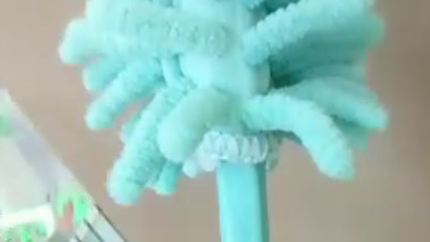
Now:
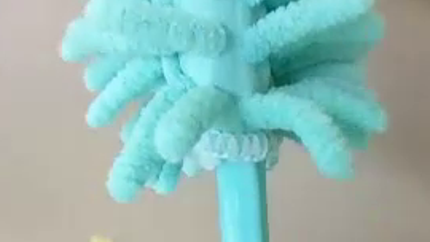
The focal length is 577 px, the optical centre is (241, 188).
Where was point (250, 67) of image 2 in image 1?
moved
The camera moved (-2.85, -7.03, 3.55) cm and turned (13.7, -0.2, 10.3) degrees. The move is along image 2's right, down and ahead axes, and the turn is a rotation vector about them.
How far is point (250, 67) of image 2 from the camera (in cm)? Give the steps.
In image 1: it moved, so can't triangulate
Estimated depth: about 10.2 cm
